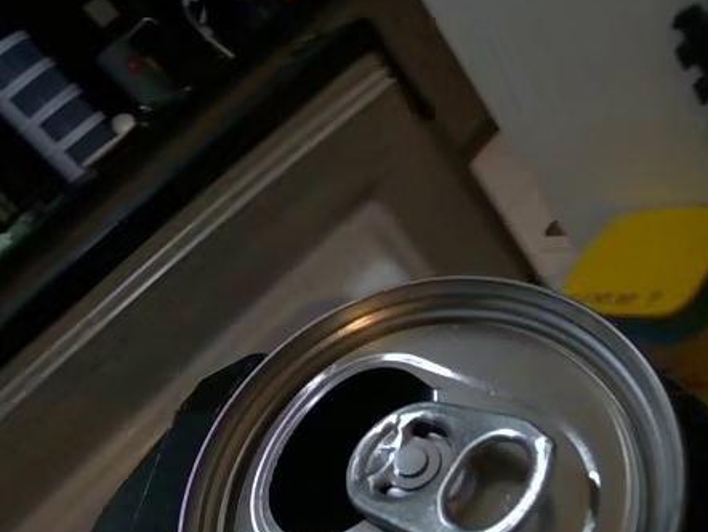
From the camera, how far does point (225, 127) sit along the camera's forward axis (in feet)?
0.687

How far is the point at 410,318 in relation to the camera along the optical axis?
8.0 centimetres

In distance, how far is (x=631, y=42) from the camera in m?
0.878

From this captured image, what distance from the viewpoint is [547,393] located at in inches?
2.74

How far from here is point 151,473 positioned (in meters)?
0.072

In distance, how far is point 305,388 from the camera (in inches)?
3.08

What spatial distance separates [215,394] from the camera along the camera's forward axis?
82mm

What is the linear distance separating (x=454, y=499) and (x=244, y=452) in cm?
2.5

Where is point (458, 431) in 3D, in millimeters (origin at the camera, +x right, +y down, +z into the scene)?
(11, 17, 66)

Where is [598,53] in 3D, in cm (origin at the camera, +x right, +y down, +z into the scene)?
(34.8, -30.1, 91.9)

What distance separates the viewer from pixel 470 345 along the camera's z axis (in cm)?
7.6

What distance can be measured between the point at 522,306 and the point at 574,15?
3.104ft

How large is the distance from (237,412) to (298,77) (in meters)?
0.154

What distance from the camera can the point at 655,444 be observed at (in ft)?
0.205

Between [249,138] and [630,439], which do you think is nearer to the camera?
[630,439]

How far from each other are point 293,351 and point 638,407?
40 mm

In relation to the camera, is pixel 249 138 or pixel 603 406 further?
pixel 249 138

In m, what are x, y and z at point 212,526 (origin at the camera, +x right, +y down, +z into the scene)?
(-0.015, 0.028, 0.068)

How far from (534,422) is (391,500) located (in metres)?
0.017
